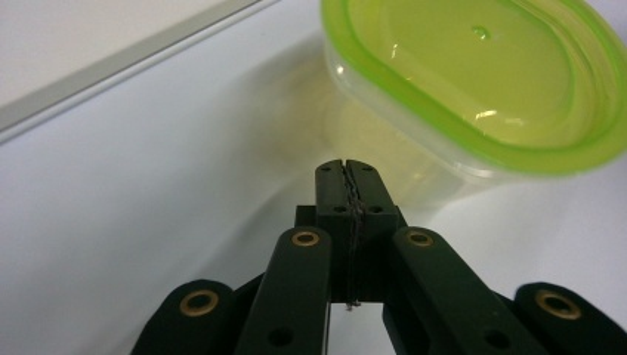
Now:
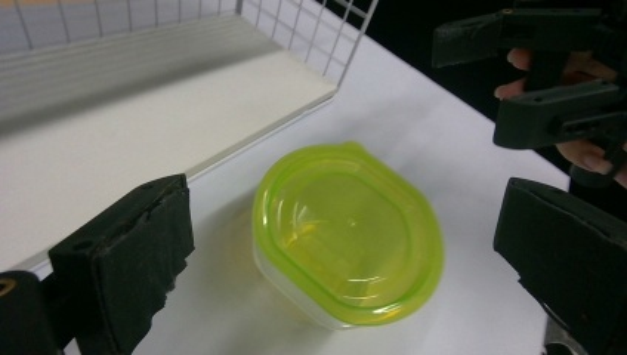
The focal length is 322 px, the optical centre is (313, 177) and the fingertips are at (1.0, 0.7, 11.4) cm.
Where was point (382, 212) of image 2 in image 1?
[522, 27]
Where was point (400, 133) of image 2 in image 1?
out of view
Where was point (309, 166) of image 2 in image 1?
out of view
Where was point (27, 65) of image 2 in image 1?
out of view
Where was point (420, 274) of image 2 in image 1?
[596, 120]
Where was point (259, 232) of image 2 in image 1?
[339, 41]
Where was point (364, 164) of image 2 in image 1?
out of view
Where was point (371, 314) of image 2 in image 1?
[530, 159]
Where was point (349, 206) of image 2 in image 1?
[474, 15]
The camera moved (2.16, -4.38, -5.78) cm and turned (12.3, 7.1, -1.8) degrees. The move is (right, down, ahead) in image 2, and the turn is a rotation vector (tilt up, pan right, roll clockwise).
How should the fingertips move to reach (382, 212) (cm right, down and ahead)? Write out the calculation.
Match in image 1: (522, 27)
Lens distortion: small
Corrected for the turn = (522, 27) rotated by (-12.3, -7.1, 1.8) degrees = (461, 116)
Disparity in y = 116 - 212 = -96 px
Pixels from centre = 116 - 177 = -61 px
Depth = (focal length × move down - pixels from centre × move ahead) / disparity = (322 × (-4.38) - (-61) × (-5.78)) / (-96) = (-1410.36 - 352.58) / (-96) = -1762.94 / (-96) = 18.4 cm
Right of the camera = (x - centre x) × depth / focal length = (382 - 313) × 18.4 / 322 = 3.9 cm
Down from the camera = (y - centre y) × depth / focal length = (212 - 177) × 18.4 / 322 = 2.0 cm
Offset = (right, down, depth) - fingertips = (3.9, 2.0, 18.4) - (1.0, 0.7, 11.4) = (2.9, 1.3, 7.0) cm
Is that point where the fingertips would close? no
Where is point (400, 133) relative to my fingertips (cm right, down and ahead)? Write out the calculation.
Match in image 1: out of view, so can't triangulate
Depth ≈ 34.4 cm
Right of the camera = (x - centre x) × depth / focal length = (400 - 313) × 34.4 / 322 = 9.3 cm
Down from the camera = (y - centre y) × depth / focal length = (133 - 177) × 34.4 / 322 = -4.7 cm
Offset = (right, down, depth) - fingertips = (9.3, -4.7, 34.4) - (1.0, 0.7, 11.4) = (8.3, -5.4, 23.0) cm
Is that point where the fingertips would close? no
